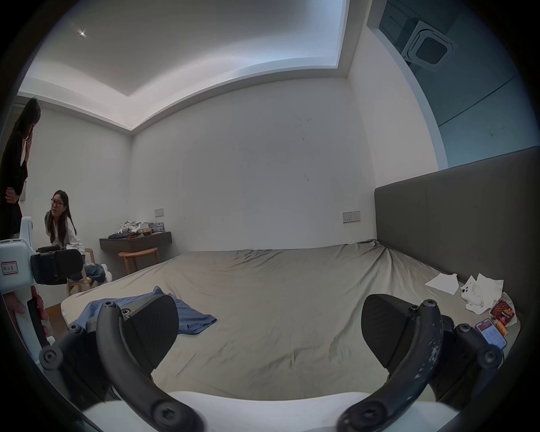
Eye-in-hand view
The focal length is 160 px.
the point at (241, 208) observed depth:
158.3cm
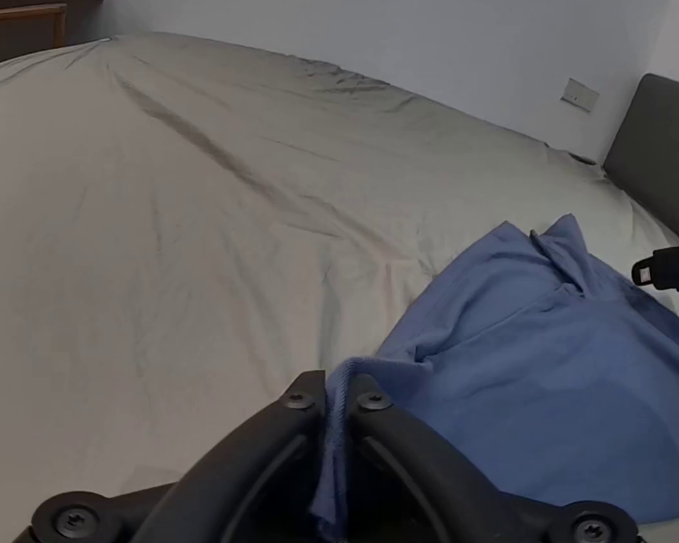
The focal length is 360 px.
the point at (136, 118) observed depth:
44.5cm
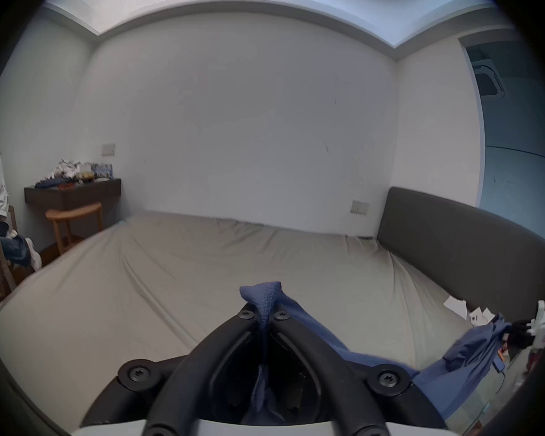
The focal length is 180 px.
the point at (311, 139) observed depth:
120.0cm
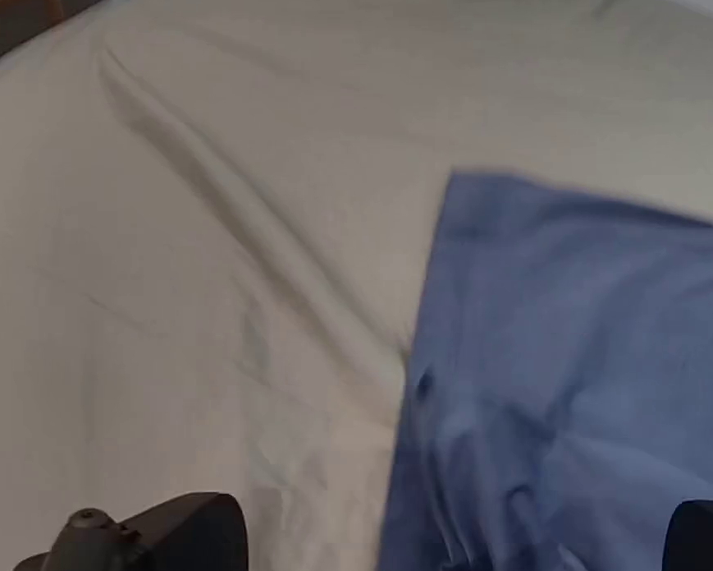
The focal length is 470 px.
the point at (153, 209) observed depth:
27.7cm
